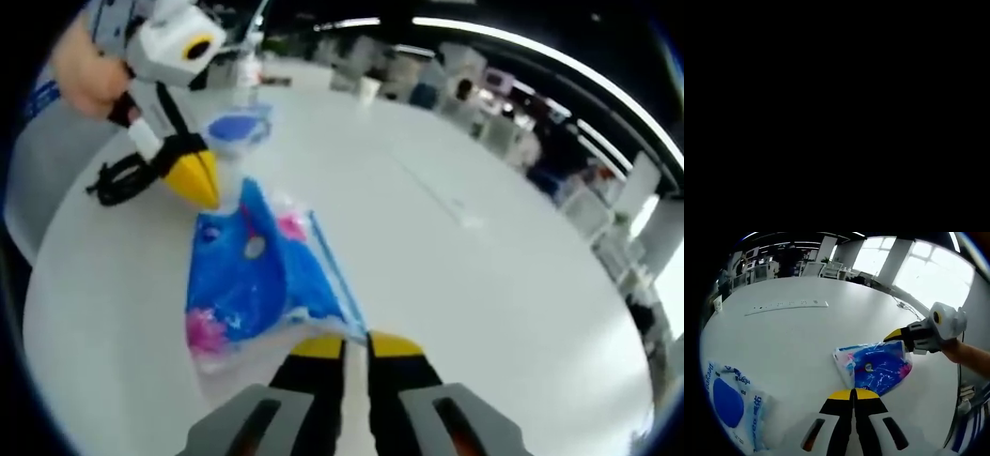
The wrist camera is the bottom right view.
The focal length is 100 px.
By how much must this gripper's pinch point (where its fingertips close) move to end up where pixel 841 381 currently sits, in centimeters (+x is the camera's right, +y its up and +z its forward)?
(-1.2, -0.3, 2.2)

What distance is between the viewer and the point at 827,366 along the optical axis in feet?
0.515

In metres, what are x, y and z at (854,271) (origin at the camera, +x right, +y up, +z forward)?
(0.150, 2.915, 2.985)

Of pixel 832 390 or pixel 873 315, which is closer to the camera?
pixel 832 390

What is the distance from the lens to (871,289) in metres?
0.857

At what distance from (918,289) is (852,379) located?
2.409 m

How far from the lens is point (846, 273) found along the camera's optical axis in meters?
2.339

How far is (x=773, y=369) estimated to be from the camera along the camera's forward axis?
118 millimetres

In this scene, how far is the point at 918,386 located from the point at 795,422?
0.263m

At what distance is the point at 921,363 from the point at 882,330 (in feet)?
0.577

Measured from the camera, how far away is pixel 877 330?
0.291m

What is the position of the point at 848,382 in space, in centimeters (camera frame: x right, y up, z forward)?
(-0.3, -5.2, 13.4)

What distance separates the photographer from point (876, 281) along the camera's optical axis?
6.754 feet

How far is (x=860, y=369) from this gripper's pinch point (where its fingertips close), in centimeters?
2.8

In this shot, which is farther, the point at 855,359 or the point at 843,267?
the point at 843,267

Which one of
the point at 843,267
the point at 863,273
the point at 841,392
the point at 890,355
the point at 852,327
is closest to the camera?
the point at 841,392

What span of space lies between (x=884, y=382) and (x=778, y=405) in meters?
0.159

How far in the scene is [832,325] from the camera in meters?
0.239

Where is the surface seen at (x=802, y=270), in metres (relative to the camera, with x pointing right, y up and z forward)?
(-1.327, 2.120, 1.868)

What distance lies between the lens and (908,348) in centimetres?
18.5

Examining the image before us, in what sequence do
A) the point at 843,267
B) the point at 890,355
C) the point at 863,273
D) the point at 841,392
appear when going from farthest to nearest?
the point at 843,267 → the point at 863,273 → the point at 890,355 → the point at 841,392

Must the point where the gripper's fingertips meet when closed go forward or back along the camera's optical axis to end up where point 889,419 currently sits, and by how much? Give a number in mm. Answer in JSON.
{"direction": "back", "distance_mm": 72}

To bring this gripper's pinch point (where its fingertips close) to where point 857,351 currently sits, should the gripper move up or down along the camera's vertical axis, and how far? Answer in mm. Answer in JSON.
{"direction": "up", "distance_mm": 43}

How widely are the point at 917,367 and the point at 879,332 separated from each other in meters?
0.159

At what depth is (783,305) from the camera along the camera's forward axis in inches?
9.48

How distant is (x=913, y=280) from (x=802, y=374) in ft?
8.488

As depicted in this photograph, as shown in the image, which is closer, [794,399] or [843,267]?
[794,399]
